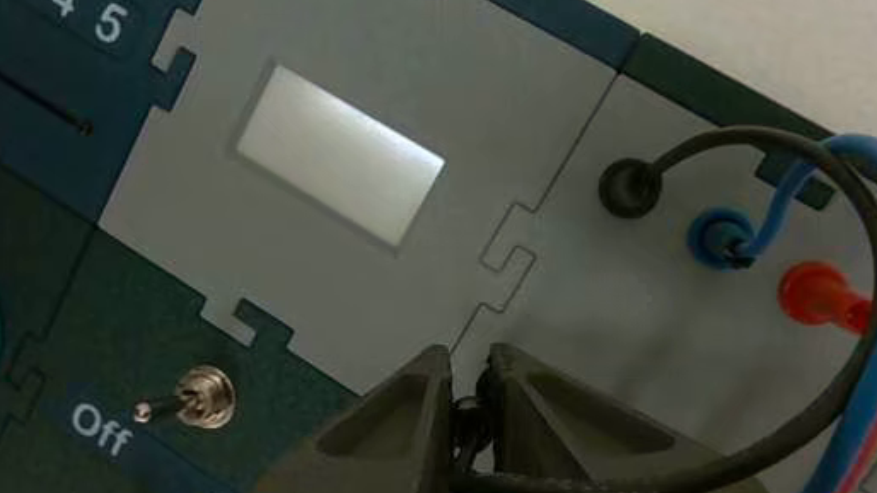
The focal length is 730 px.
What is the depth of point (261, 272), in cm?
18.7
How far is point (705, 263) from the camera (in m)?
0.16
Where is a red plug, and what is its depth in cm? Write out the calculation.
Location: (819, 301)
Opposite edges: (820, 323), (832, 266)
Apparent size = sqrt((832 - 820)**2 + (323 - 266)**2) = 58 px
Physical size ~ 1.3 cm
Depth = focal length * physical size / apparent size = 730 * 1.3 / 58 = 16.4 cm
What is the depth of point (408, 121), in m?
0.17
